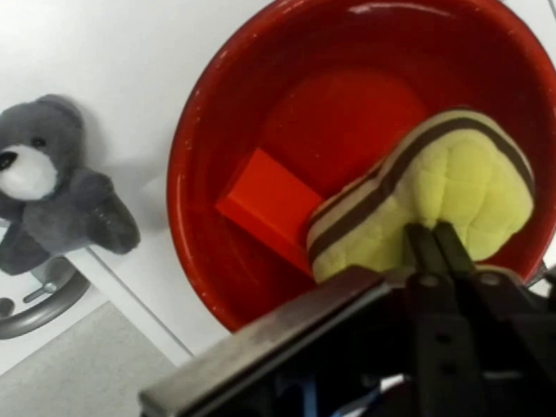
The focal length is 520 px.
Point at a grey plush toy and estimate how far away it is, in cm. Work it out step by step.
Position in the image: (63, 208)
Edges: (25, 103), (69, 250)
Size in pixels = √((69 − 25)² + (250 − 103)²) = 153 px
Actual size ≈ 5.7 cm
Distance = focal length × actual size ÷ size in pixels = 520 × 5.7 ÷ 153 = 19.4 cm
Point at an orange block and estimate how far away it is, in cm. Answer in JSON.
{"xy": [269, 203], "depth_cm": 20.9}
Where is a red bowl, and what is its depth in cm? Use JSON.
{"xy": [389, 44], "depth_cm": 21.5}
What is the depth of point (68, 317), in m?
0.602
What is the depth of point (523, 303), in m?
0.118
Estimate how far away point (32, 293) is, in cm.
55.4
